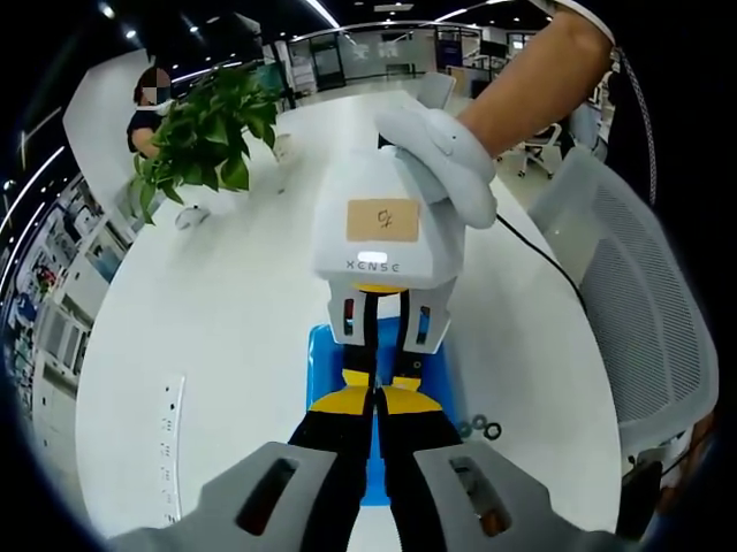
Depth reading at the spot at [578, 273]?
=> 29.3 centimeters
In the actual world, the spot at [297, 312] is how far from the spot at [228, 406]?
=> 15.7 centimeters
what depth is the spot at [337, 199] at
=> 8.8 centimeters
